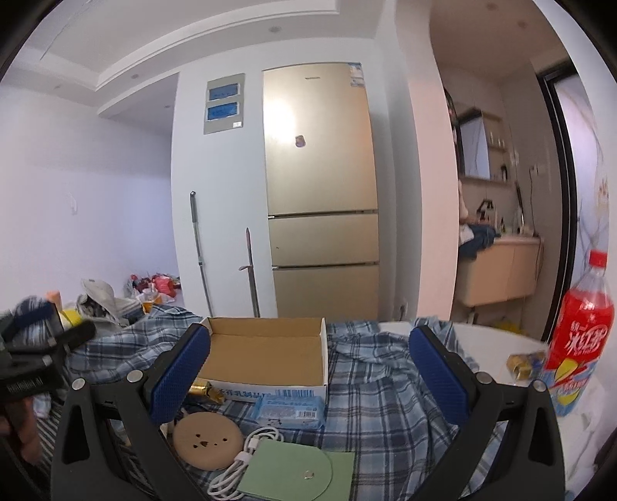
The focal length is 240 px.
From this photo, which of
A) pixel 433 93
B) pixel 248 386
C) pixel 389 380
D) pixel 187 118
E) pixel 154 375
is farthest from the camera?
pixel 187 118

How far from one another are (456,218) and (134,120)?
11.693 ft

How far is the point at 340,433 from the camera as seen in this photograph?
21.5 cm

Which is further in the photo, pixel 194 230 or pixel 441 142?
pixel 194 230

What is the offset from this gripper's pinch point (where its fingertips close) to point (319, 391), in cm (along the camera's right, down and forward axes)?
(1.4, 12.8, 12.8)

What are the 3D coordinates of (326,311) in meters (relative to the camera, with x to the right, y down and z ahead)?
(0.097, 0.269, 1.158)

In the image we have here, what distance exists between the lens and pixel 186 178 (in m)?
1.582

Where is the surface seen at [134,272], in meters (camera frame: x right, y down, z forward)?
(-2.245, 0.198, 2.483)

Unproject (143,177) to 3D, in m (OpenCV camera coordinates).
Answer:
(-2.244, -1.095, 2.543)

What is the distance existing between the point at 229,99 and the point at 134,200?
200.3 centimetres

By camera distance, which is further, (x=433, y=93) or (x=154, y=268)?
(x=154, y=268)

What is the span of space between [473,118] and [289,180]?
164.3 cm

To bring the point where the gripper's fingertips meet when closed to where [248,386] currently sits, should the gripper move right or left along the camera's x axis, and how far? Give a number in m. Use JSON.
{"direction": "left", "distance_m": 0.074}

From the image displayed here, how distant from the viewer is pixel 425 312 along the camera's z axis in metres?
1.201

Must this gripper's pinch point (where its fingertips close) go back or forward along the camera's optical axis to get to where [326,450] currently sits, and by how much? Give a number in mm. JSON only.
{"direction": "forward", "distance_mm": 61}

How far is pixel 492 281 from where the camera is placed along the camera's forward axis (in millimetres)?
1116

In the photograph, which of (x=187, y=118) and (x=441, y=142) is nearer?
(x=441, y=142)

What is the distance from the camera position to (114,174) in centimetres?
205.1

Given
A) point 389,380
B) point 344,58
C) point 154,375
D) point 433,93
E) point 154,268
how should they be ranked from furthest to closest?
point 154,268 > point 344,58 > point 433,93 > point 389,380 > point 154,375

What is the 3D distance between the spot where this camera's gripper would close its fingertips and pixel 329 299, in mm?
1033

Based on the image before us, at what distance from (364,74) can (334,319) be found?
1.725m

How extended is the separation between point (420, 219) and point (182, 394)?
1.266 meters

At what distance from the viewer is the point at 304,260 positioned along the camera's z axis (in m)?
1.119

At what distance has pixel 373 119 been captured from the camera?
1423 millimetres

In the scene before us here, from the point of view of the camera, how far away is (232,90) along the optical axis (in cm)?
142.0

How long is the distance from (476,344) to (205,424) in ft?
1.507

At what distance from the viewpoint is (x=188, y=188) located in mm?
1597
